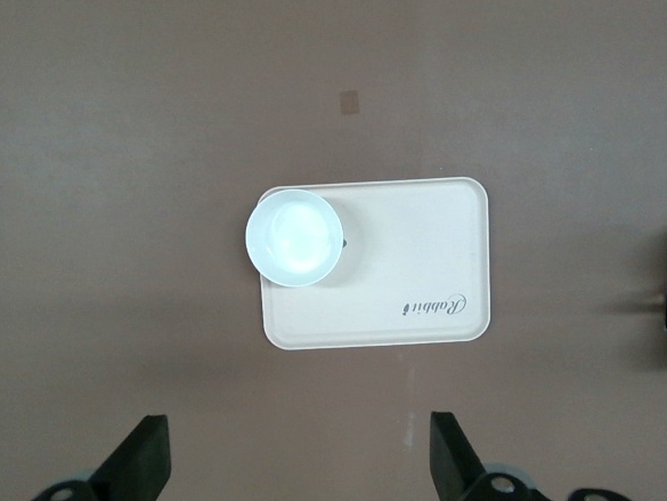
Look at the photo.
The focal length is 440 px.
**Please report the distance between the lens and the beige tray at 417,263.**
roughly 23.5 inches

**Please report the distance between the lens and point 271,372.**
roughly 24.0 inches

**Please report the distance between the lens and the white bowl at 293,236.**
roughly 22.7 inches

**Please report the distance between the lens and point 160,83.**
roughly 22.8 inches

**Please report the distance between the lens and point 576,168.**
roughly 23.1 inches

**Please report the distance between the lens and point 613,272.**
roughly 23.5 inches

